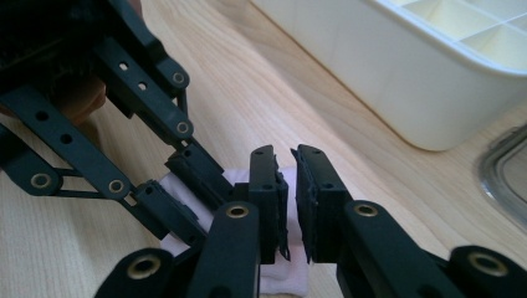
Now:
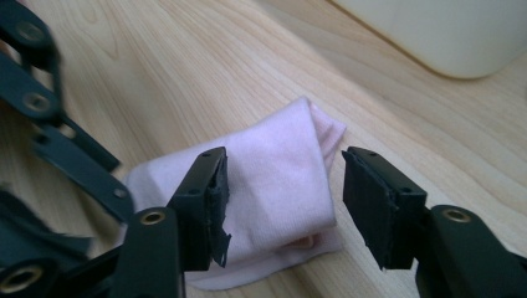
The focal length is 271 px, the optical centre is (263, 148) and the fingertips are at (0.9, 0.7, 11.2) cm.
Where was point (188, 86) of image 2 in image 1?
[211, 127]
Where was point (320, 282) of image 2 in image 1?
out of view
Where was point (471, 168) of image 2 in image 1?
[428, 221]
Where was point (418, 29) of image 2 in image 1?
[396, 108]
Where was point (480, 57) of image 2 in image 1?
[439, 136]
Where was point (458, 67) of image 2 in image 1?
[424, 141]
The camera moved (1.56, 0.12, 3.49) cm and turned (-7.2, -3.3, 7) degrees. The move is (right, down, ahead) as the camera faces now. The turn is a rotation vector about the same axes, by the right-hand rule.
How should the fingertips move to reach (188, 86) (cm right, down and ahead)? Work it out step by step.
Match in image 1: (211, 127)
Lens distortion: small
Without the rotation = (211, 127) rotated by (7.2, 3.3, -7) degrees = (222, 98)
Disparity in x = 222 - 188 = 34 px
Pixels from centre = 222 - 263 = -41 px
Depth = (focal length × move right - pixels from centre × move ahead) / disparity = (271 × 1.56 - (-41) × 3.49) / 34 = (422.76 - (-143.09)) / 34 = 565.85 / 34 = 16.6 cm
Right of the camera = (x - centre x) × depth / focal length = (188 - 263) × 16.6 / 271 = -4.6 cm
Down from the camera = (y - centre y) × depth / focal length = (86 - 148) × 16.6 / 271 = -3.8 cm
Offset = (right, down, depth) - fingertips = (-4.6, -3.8, 16.6) - (0.9, 0.7, 11.2) = (-5.5, -4.5, 5.4) cm
Between the fingers? no
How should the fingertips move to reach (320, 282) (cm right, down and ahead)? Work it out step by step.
Match in image 1: out of view, so can't triangulate
Depth by eye ≈ 10.7 cm
Right of the camera = (x - centre x) × depth / focal length = (320 - 263) × 10.7 / 271 = 2.3 cm
Down from the camera = (y - centre y) × depth / focal length = (282 - 148) × 10.7 / 271 = 5.3 cm
Offset = (right, down, depth) - fingertips = (2.3, 5.3, 10.7) - (0.9, 0.7, 11.2) = (1.4, 4.6, -0.5) cm
Between the fingers? no
